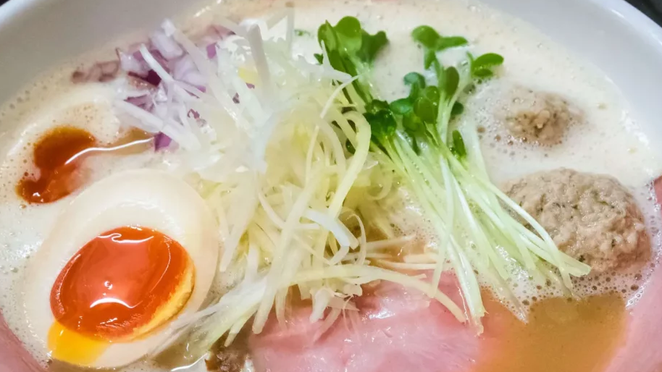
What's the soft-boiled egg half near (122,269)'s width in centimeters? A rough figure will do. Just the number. 4
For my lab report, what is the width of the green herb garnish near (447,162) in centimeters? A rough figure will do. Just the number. 4
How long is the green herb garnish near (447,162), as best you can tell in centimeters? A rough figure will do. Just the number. 8
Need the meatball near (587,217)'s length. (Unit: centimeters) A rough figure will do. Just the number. 4
